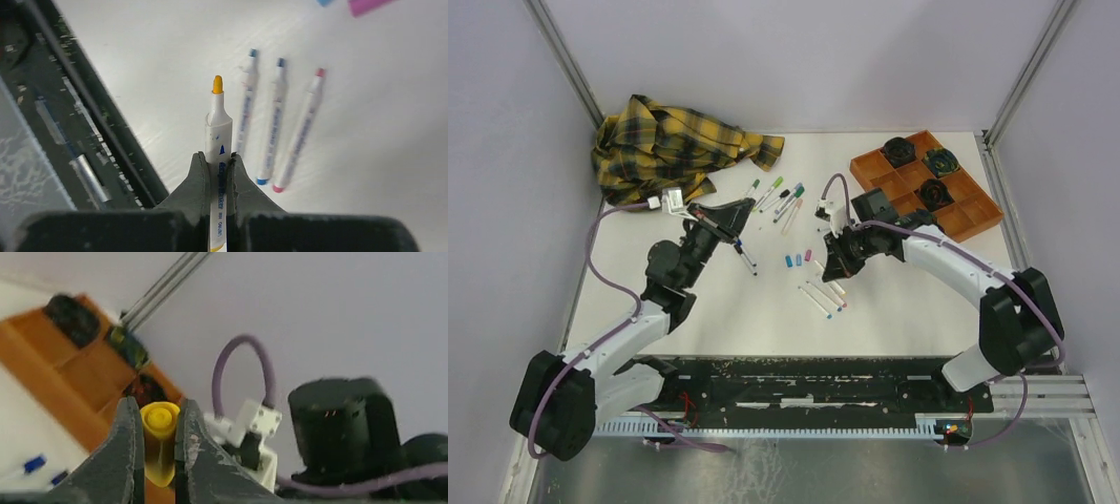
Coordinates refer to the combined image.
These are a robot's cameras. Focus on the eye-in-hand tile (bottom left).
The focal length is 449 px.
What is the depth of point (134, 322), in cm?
100.4
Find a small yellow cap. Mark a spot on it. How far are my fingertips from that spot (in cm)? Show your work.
Where the fingertips would meet: at (162, 408), depth: about 14.9 cm
Small yellow cap: at (160, 447), depth: about 12.6 cm
Ahead = object depth - fingertip depth = 12.6 - 14.9 = -2.3 cm
Right of the fingertips: about 0.0 cm
Down from the fingertips: about 0.8 cm
Distance = sqrt(ahead^2 + right^2 + down^2) = sqrt((-2.3)^2 + 0.0^2 + 0.8^2) = 2.4 cm
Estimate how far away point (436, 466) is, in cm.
31.0
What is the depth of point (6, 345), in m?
0.565
